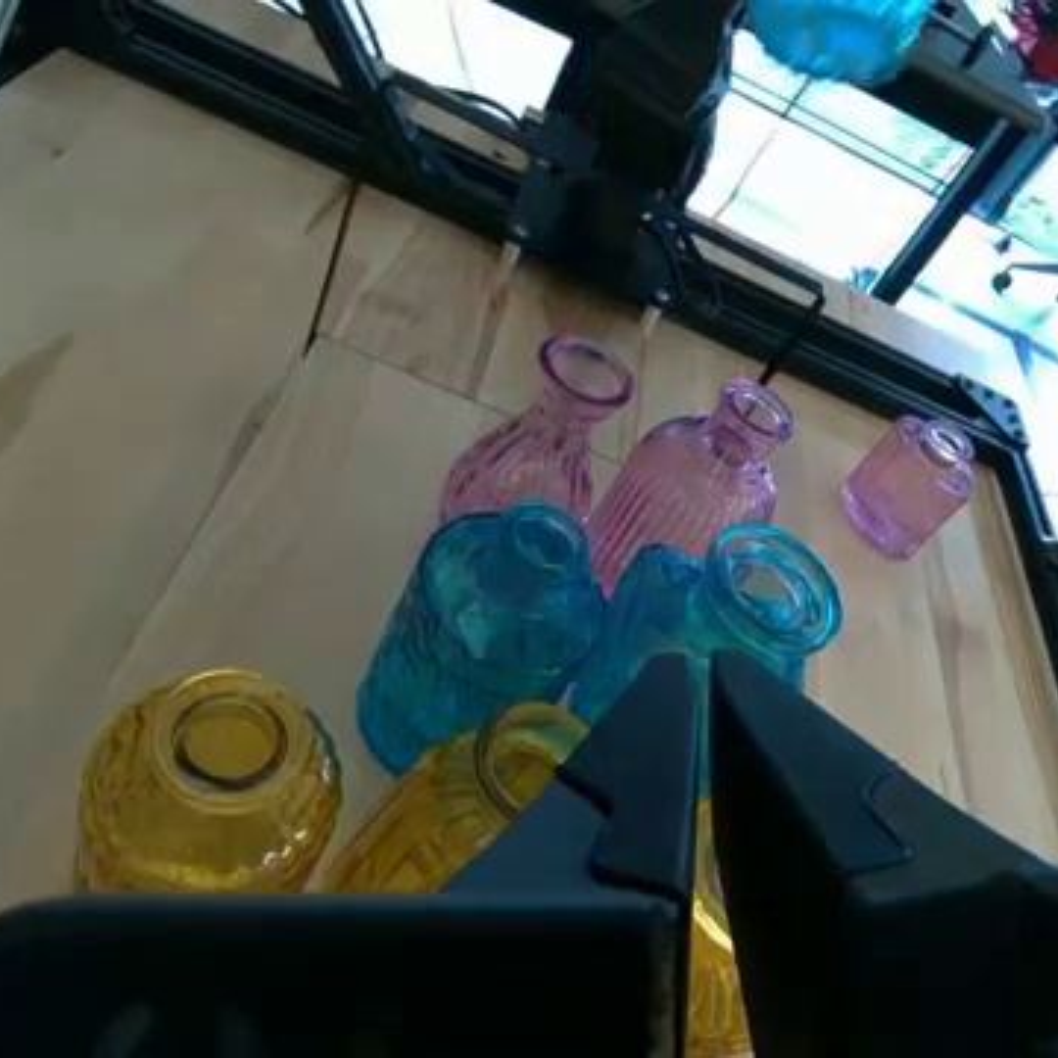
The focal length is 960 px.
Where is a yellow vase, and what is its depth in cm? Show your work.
Pixel: (216, 774)
Edges: (83, 781), (339, 781)
Size in pixels = 339 − 83 = 256 px
Actual size ≈ 5.8 cm
Depth = focal length × actual size ÷ size in pixels = 960 × 5.8 ÷ 256 = 21.8 cm
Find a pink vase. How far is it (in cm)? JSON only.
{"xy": [521, 465], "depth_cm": 36.2}
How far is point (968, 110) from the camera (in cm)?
100.3
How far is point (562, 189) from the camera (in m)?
0.64
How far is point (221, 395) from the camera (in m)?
0.47
